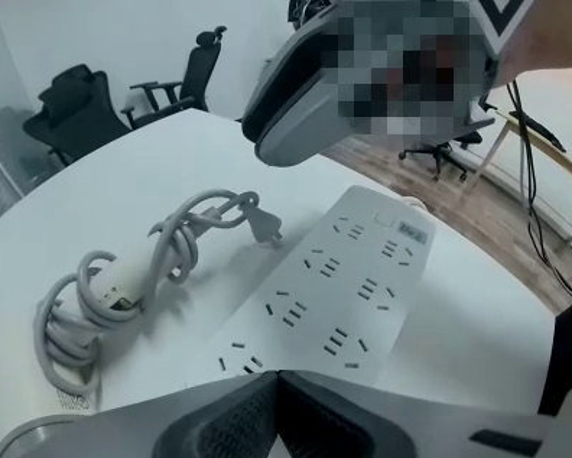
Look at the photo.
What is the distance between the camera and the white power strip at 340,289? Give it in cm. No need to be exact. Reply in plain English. The camera is 13 centimetres from the white power strip at 340,289.
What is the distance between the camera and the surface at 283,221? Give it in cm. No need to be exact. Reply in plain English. The camera is 23 centimetres from the surface at 283,221.
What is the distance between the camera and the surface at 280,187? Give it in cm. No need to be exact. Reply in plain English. The camera is 28 centimetres from the surface at 280,187.
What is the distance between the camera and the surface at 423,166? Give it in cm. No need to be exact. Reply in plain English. The camera is 187 centimetres from the surface at 423,166.
